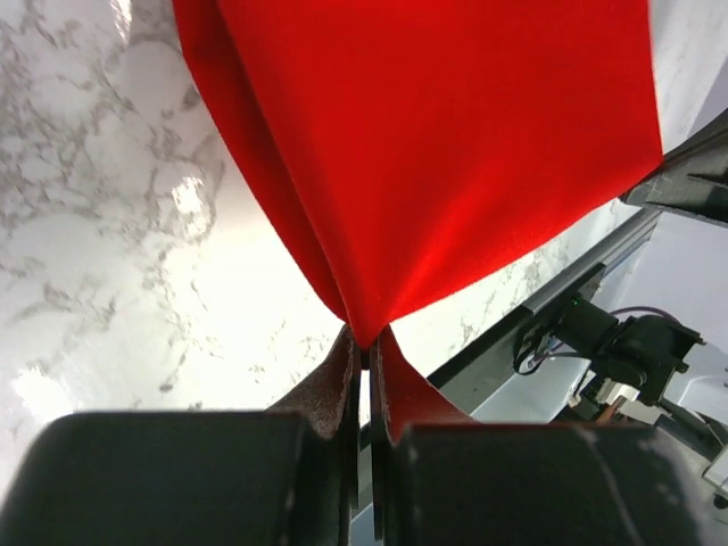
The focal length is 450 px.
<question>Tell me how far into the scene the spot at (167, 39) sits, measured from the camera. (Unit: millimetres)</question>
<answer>It's roughly 134 millimetres from the lens.</answer>
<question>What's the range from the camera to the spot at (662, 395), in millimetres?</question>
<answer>Maybe 483 millimetres.</answer>
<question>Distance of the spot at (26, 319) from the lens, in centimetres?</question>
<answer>The camera is 14.8 centimetres from the spot at (26, 319).</answer>
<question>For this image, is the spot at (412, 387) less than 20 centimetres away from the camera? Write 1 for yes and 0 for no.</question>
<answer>1</answer>
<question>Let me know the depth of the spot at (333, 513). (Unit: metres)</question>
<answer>Somewhere near 0.060 metres.</answer>
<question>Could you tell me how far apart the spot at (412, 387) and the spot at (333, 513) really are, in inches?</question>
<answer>It comes to 1.4 inches.</answer>
